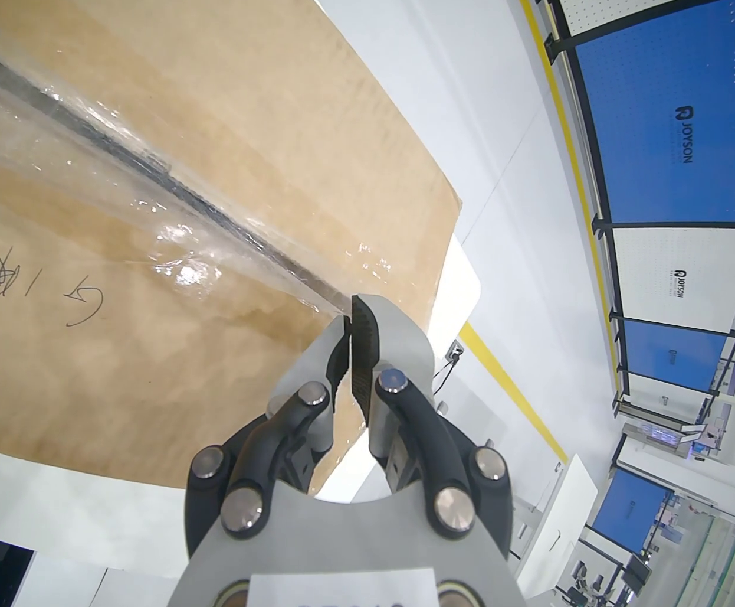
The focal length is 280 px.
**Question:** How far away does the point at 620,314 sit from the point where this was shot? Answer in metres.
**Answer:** 3.19 m

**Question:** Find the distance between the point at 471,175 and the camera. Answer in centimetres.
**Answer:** 131 cm

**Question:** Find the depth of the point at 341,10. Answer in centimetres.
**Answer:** 78 cm

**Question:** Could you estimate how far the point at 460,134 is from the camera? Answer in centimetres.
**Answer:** 124 cm

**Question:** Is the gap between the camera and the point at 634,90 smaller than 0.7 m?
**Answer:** No

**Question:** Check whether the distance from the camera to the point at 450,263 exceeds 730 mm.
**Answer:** No

